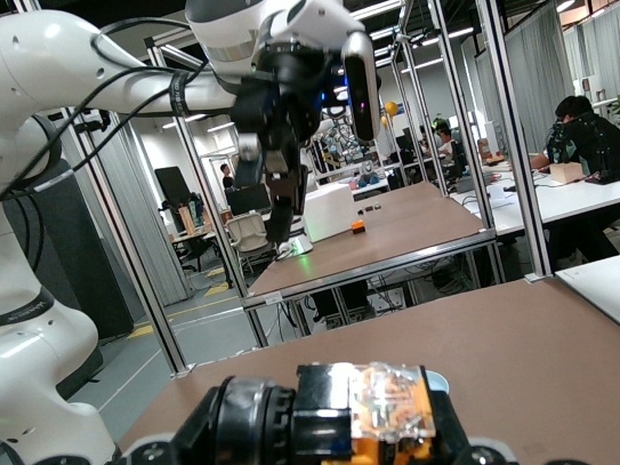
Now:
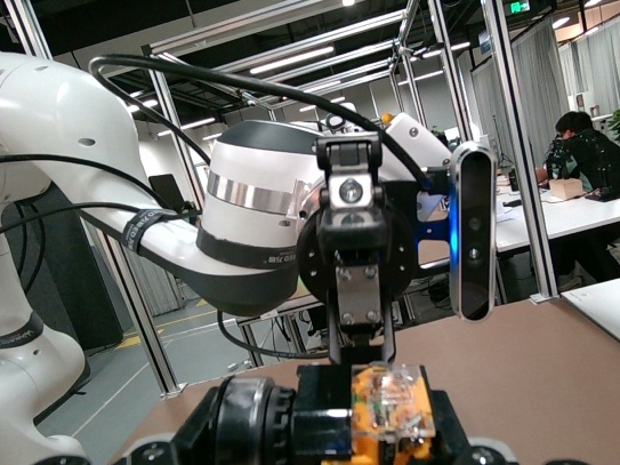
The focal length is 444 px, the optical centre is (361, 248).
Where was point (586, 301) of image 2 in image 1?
[578, 279]
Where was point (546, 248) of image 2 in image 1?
[539, 227]
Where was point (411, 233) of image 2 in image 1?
moved
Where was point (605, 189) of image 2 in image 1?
[604, 171]
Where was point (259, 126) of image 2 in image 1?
moved
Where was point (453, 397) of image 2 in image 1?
[447, 369]
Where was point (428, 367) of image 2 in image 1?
[424, 343]
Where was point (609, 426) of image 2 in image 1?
[590, 391]
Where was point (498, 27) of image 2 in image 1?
[489, 13]
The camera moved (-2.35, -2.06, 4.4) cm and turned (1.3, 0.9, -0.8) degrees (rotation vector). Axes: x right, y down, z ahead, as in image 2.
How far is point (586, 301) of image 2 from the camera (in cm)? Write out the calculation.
Same point in image 1: (578, 279)
Lens distortion: small
Without the rotation = (578, 279) rotated by (-1.3, -0.9, 0.8) degrees = (569, 292)
Parallax in x = 569 - 586 = -17 px
Pixels from centre = 569 - 361 = 208 px
Depth = (focal length * move right - pixels from centre * move ahead) / parallax = (444 * (-2.35) - 208 * 4.4) / (-17) = (-1043.4 - 915.2) / (-17) = -1958.6 / (-17) = 115.2 cm
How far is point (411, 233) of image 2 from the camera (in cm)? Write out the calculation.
Same point in image 1: it moved, so can't triangulate
Estimated depth ~ 24.8 cm
